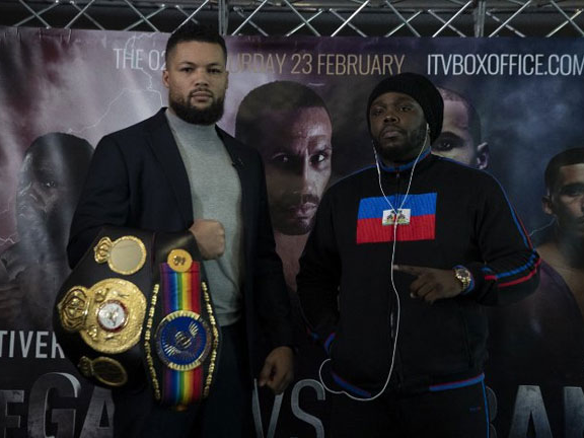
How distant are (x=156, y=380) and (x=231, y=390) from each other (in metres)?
0.31

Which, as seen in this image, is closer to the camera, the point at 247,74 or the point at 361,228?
the point at 361,228

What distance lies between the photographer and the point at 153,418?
217cm

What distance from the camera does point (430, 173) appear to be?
2556mm

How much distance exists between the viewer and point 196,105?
240 cm

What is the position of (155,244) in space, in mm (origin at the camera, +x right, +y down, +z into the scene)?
(-352, 67, 2127)

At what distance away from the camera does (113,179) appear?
2253 mm

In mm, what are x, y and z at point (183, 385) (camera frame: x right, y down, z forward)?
(-278, 425, 2101)

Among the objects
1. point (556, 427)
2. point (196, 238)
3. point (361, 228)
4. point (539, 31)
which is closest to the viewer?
point (196, 238)

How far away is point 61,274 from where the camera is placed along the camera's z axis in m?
3.76

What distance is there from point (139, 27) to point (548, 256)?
2.91m

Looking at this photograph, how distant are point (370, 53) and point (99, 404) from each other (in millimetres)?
2020

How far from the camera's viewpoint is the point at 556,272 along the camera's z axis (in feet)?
12.2

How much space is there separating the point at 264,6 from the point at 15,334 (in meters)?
1.89

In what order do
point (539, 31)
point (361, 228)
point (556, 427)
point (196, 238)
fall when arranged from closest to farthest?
point (196, 238)
point (361, 228)
point (556, 427)
point (539, 31)

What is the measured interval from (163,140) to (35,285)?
1.69 m

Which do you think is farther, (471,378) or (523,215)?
(523,215)

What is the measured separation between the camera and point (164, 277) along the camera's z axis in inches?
83.3

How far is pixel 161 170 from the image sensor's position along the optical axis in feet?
7.54

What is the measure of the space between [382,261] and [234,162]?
0.53 meters

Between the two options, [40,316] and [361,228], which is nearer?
[361,228]

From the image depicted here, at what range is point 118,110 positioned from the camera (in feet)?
12.4

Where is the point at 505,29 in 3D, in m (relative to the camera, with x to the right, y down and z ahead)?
(1.37, -1.21, 5.27)
